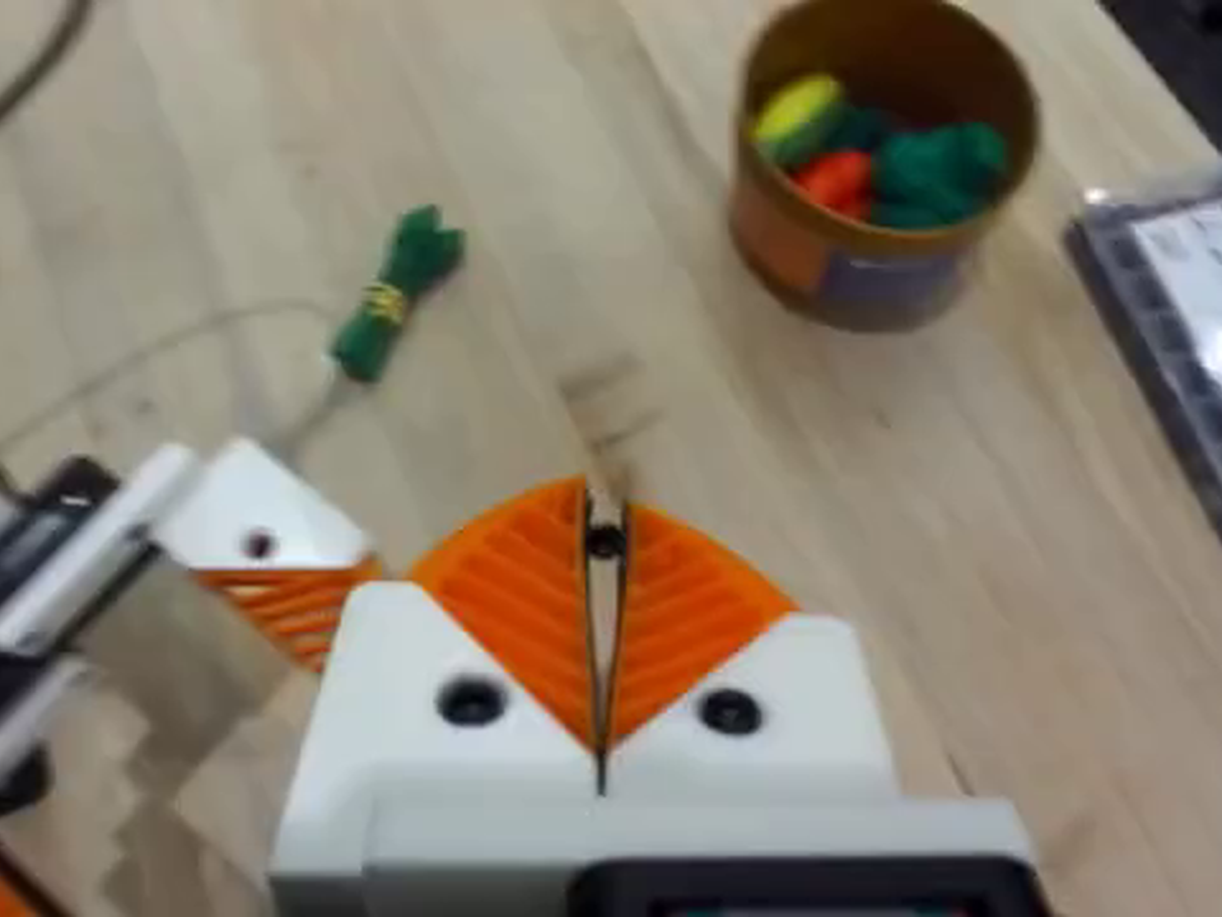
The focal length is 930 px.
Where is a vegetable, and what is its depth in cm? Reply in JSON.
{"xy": [390, 294], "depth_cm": 47.7}
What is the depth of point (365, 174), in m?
0.53
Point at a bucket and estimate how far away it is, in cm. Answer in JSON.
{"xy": [882, 154], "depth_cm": 44.3}
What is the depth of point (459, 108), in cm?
54.0
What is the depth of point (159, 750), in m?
0.42
